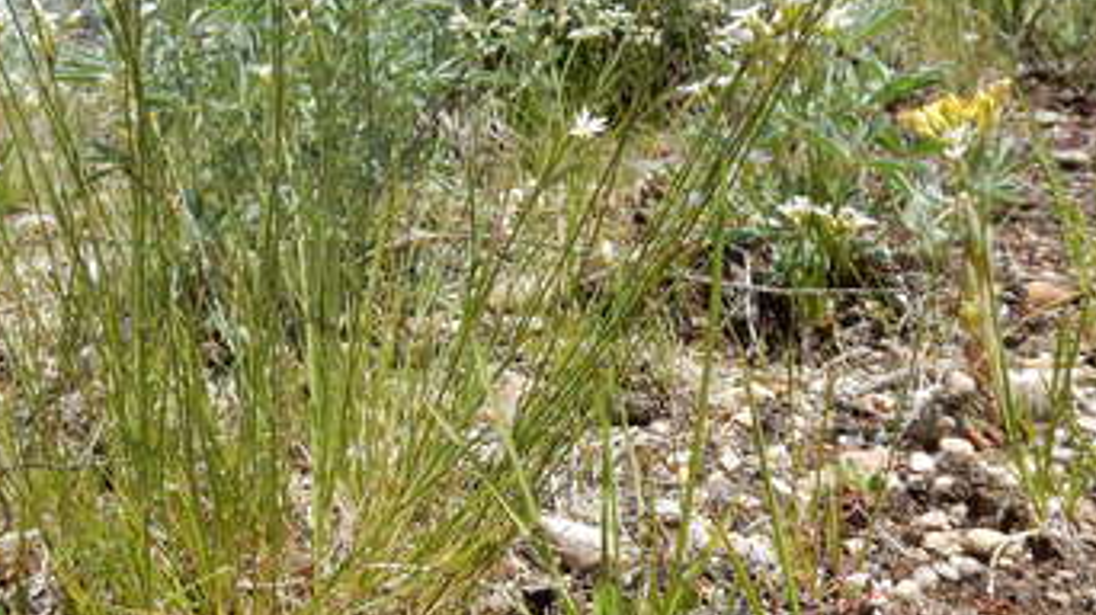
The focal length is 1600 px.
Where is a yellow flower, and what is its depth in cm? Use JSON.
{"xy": [959, 113], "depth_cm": 59.0}
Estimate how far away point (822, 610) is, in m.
0.47
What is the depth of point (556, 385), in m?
0.43
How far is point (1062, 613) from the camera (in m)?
0.47
